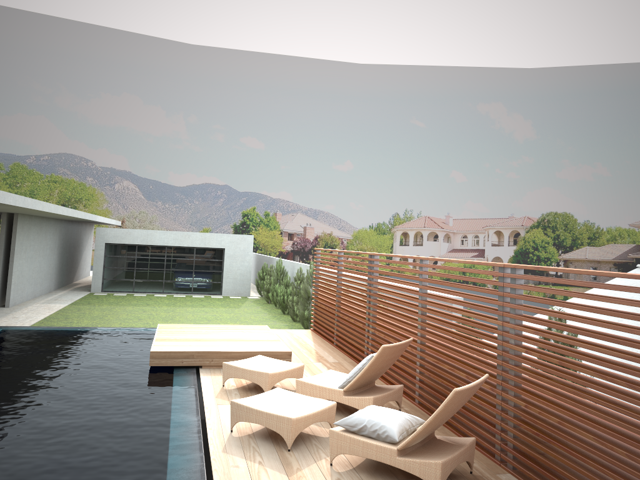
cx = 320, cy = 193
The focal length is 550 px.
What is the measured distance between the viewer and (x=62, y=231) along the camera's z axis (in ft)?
79.9

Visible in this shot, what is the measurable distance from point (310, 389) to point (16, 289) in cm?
1544

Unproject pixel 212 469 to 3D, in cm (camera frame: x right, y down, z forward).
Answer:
(-86, 220, 441)

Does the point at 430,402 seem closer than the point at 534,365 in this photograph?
No

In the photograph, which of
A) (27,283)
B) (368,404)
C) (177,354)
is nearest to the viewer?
(368,404)

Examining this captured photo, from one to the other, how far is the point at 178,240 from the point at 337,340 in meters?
16.0

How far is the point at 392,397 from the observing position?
6030 millimetres

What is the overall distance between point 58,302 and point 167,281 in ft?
18.6

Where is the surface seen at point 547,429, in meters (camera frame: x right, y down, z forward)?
(1.73, 1.79, 4.19)

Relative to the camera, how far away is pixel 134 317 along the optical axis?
1672cm

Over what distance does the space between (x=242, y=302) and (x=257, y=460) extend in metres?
18.3

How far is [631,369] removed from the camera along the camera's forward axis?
351cm

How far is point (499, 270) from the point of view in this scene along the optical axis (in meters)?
5.03

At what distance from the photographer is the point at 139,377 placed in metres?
7.20

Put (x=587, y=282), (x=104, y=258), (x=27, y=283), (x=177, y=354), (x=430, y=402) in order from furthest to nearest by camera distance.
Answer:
(x=104, y=258)
(x=27, y=283)
(x=177, y=354)
(x=430, y=402)
(x=587, y=282)

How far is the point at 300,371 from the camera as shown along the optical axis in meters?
7.00

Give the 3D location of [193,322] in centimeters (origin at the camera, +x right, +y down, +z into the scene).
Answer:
(-370, 377, 1613)

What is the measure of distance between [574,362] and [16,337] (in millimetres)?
8941

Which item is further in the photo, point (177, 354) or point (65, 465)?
point (177, 354)

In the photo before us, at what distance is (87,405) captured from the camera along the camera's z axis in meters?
5.92

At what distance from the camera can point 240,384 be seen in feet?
23.2

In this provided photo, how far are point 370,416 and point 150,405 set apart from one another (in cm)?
272

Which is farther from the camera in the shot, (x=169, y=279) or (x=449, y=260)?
(x=169, y=279)
